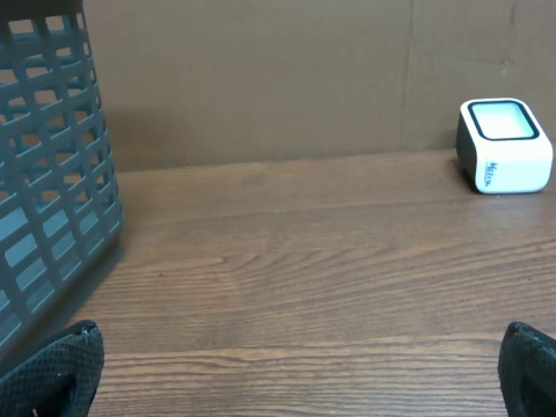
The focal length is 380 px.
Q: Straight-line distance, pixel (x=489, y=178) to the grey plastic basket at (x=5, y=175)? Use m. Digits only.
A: 0.49
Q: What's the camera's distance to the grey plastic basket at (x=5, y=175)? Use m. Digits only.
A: 0.25
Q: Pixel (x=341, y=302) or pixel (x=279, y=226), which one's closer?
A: pixel (x=341, y=302)
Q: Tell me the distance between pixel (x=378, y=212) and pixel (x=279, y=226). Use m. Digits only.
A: 0.12
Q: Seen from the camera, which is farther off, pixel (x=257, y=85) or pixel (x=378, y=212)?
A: pixel (x=257, y=85)
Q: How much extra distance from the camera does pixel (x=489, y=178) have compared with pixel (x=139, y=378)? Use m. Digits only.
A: 0.17
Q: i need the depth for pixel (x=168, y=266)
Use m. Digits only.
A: 0.40
